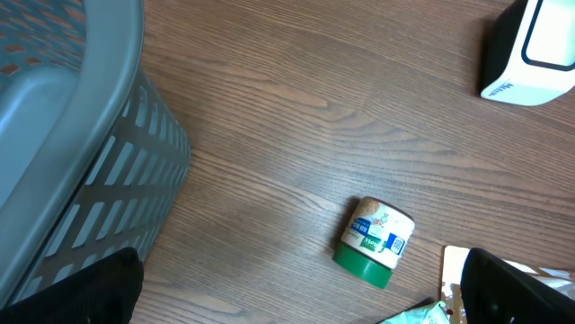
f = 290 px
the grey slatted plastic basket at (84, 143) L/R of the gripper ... left
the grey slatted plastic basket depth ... 0.096 m
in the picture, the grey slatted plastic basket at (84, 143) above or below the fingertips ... above
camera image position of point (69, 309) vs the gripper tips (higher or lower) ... lower
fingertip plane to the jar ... 0.165 m
